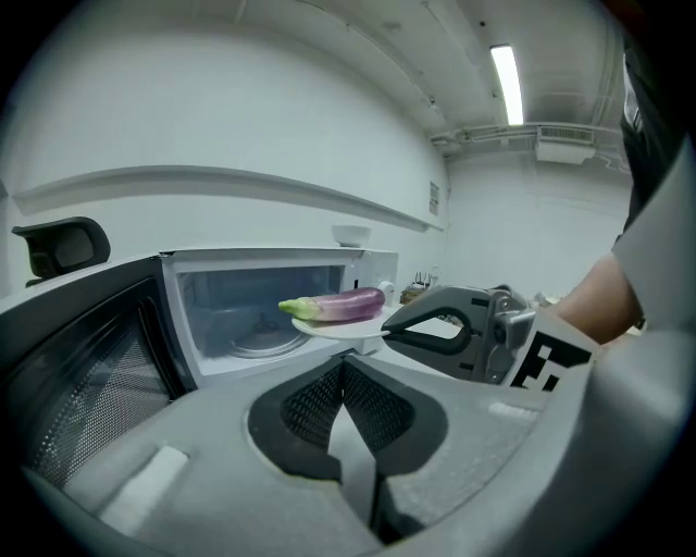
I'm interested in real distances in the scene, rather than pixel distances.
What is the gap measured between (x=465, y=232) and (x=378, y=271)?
11.169ft

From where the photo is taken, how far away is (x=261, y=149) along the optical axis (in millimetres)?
921

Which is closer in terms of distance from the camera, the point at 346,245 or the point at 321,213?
the point at 346,245

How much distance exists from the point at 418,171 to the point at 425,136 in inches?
33.24

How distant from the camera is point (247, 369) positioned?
0.248m

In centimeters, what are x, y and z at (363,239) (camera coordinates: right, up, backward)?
(4.7, 8.6, -37.7)

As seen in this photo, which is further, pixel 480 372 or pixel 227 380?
pixel 227 380

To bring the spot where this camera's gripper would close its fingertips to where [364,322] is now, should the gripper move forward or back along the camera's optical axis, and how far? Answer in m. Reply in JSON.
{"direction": "forward", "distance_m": 0.092}

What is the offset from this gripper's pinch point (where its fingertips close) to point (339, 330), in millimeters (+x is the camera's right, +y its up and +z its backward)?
(-12, -7, -70)

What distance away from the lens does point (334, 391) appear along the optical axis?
0.088m

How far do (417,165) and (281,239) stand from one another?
2234 mm

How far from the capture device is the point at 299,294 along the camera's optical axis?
50.8cm

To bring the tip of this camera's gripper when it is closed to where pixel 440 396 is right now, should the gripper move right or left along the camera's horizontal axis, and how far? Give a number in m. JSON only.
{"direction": "right", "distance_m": 0.032}

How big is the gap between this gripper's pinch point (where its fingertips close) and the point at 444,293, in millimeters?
104

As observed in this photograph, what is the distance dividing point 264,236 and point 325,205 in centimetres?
63.8

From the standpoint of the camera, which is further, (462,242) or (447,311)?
(462,242)

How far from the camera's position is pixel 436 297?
0.490 feet

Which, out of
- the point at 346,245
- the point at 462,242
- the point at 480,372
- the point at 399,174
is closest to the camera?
the point at 480,372

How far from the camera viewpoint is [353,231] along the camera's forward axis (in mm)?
354

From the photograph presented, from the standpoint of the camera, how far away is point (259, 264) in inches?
9.01

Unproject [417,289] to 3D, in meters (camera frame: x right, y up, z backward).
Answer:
(1.215, -0.218, -2.593)

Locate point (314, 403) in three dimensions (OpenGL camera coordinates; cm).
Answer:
(-1.5, -6.4, -7.1)

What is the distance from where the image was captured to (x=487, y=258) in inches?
95.65

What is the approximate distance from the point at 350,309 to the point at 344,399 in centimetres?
11.6

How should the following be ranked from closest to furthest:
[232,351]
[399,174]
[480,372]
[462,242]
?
[480,372], [232,351], [399,174], [462,242]

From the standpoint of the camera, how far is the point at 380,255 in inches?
12.68

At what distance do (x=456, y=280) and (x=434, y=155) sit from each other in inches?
95.39
